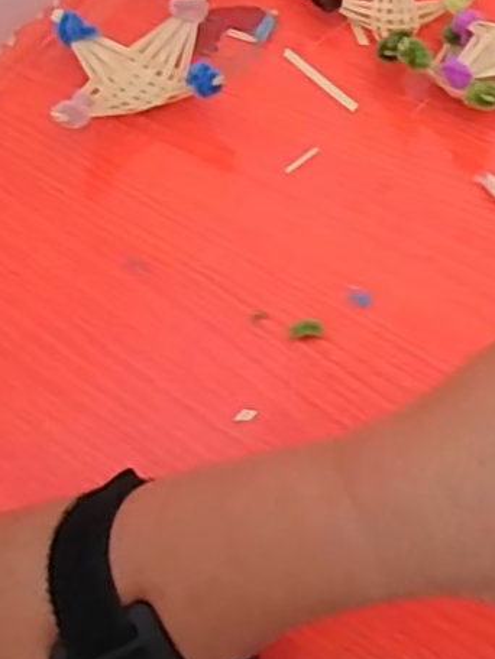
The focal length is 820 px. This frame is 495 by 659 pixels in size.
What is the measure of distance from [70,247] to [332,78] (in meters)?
0.168

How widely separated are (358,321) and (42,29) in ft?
0.827

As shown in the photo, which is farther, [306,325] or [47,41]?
[47,41]

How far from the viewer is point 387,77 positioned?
441 millimetres

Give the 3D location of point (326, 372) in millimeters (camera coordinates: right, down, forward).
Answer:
(35, 18, 368)

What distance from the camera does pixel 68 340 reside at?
382 mm

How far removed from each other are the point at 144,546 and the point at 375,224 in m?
0.212

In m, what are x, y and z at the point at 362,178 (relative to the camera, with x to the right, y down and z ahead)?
(0.058, -0.076, 0.407)

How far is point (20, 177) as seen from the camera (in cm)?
43.8

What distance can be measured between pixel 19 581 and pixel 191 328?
150 mm

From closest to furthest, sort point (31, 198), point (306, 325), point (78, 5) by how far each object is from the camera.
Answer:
point (306, 325)
point (31, 198)
point (78, 5)

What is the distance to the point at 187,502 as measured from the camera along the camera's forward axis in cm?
24.2

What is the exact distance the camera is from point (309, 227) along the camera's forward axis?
0.399m

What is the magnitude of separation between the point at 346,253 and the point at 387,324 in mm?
40

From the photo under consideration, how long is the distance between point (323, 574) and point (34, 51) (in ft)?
1.180

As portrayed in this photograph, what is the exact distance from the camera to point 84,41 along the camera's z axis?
43.9cm

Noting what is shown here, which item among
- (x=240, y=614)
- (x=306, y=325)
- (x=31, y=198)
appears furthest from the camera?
(x=31, y=198)

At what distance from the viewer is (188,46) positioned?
445 mm

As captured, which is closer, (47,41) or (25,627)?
(25,627)

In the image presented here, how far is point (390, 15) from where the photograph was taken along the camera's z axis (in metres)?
0.454

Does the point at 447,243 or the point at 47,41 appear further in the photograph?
the point at 47,41

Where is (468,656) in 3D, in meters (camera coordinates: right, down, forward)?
(0.082, 0.120, 0.312)

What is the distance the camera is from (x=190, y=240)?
40.5cm
